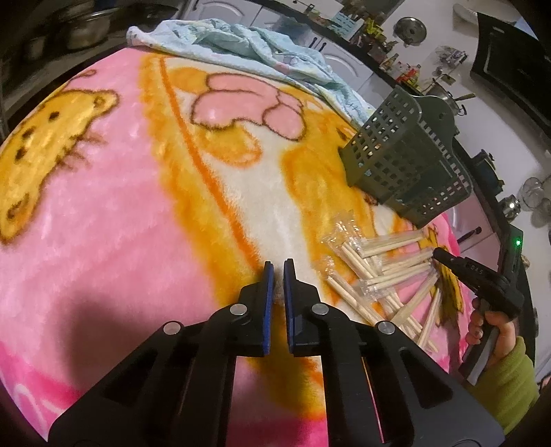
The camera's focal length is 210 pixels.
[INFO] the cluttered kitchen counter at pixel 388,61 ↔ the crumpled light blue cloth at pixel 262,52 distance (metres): 1.71
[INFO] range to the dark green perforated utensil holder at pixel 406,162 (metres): 0.19
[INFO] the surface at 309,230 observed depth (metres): 0.16
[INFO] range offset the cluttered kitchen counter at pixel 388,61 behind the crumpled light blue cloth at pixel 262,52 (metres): 0.94
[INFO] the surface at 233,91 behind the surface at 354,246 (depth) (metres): 0.05
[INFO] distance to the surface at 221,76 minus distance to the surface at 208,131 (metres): 0.07
